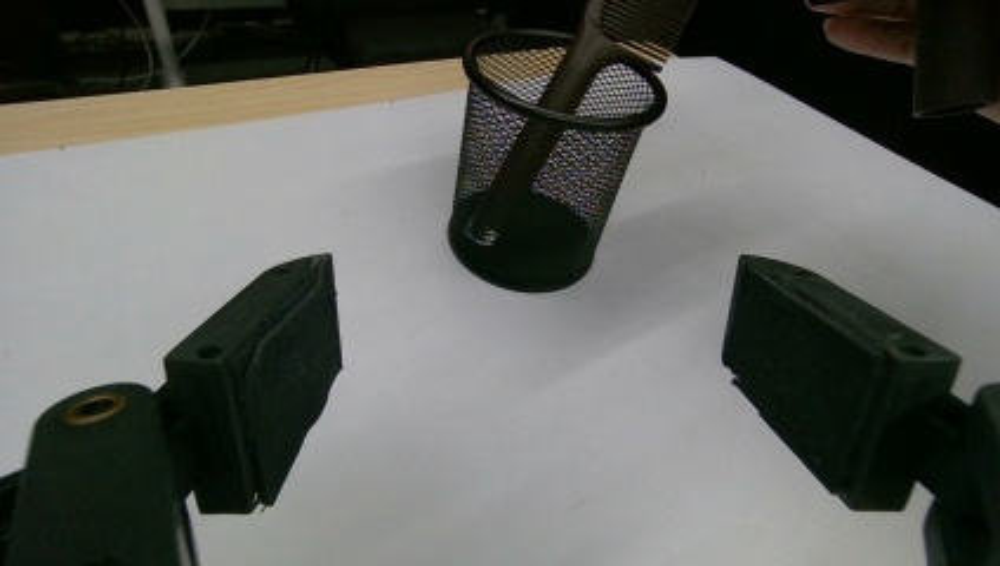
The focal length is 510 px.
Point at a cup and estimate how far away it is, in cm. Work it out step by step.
Location: (548, 166)
Edge pixels: (464, 132), (616, 195)
Apparent size = sqrt((616 - 464)^2 + (195 - 132)^2) = 165 px
True size: about 7.5 cm
Distance = focal length * true size / apparent size = 510 * 7.5 / 165 = 23.2 cm
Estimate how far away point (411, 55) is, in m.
0.974
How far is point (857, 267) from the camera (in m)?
0.328
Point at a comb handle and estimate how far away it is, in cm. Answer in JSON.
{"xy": [536, 130], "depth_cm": 20.2}
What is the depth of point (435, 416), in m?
0.207
